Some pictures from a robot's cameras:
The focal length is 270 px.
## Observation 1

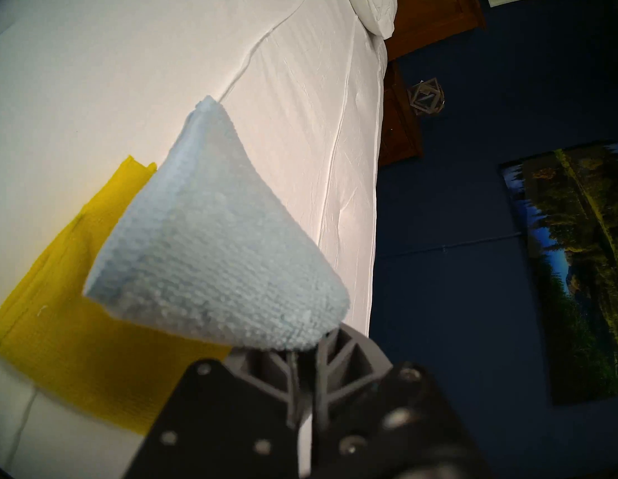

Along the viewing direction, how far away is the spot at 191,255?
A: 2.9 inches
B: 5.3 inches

A

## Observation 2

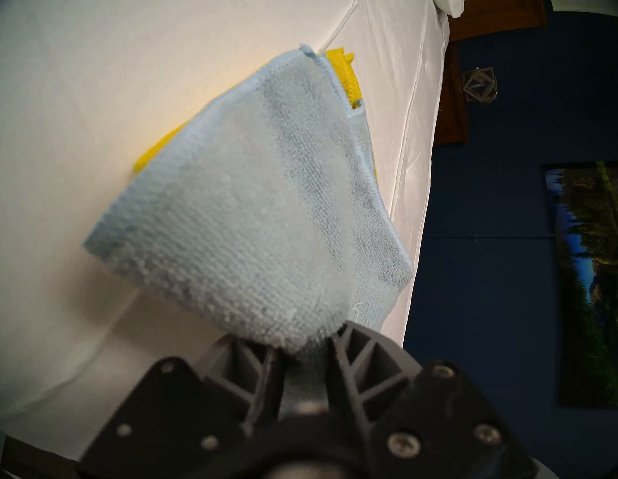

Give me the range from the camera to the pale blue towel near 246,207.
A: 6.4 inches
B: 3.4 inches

B

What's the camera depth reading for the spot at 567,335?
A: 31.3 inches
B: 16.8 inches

A

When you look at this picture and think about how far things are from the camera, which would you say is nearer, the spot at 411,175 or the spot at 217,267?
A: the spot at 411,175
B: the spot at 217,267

B

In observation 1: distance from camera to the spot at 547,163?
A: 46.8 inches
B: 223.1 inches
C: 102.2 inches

A

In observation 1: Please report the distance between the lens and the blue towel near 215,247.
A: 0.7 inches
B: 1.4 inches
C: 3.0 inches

C

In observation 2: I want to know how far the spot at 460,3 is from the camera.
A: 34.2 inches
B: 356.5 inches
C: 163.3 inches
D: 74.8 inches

A

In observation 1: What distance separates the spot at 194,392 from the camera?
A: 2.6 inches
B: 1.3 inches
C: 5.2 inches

A

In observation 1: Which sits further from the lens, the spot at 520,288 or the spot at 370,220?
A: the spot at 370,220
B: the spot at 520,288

B

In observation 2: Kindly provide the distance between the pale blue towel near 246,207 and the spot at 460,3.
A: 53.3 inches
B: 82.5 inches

A

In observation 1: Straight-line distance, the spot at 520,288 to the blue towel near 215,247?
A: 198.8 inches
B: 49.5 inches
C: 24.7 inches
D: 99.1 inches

B

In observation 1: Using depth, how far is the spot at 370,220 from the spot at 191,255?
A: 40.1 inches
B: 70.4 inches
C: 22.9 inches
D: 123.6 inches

C

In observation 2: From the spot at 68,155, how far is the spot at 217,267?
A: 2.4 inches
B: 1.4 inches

A

